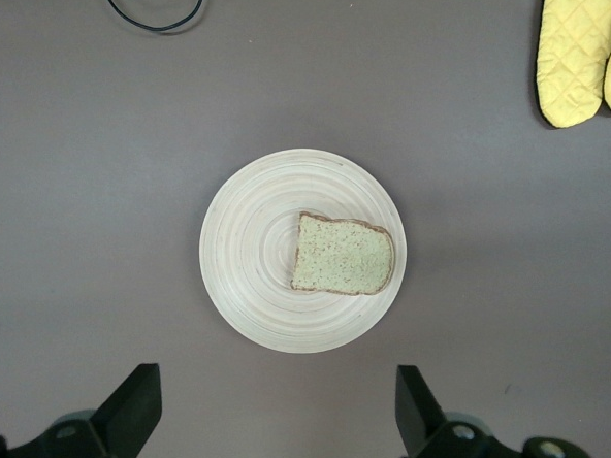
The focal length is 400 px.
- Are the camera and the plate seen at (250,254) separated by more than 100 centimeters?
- no
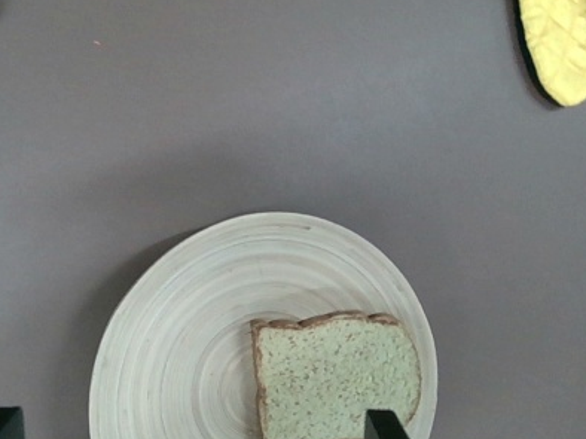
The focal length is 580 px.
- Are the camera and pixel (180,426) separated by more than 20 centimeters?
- yes
